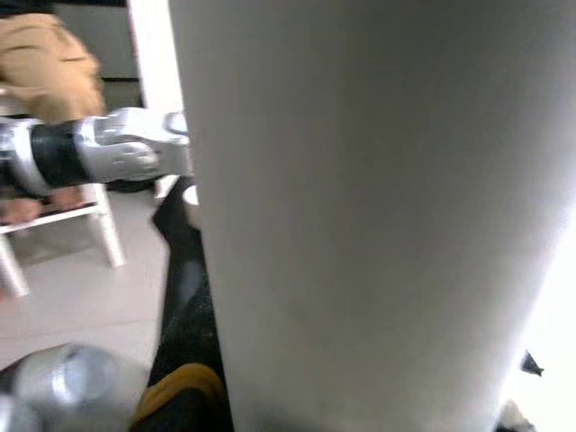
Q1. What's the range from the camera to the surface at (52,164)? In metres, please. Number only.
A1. 0.287

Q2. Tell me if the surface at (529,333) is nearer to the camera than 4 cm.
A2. No

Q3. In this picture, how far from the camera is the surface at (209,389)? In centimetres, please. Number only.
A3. 6.6

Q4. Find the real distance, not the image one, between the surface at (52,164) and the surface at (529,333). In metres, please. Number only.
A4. 0.325

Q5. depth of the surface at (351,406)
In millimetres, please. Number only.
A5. 62

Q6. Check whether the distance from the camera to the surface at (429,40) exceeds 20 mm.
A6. Yes

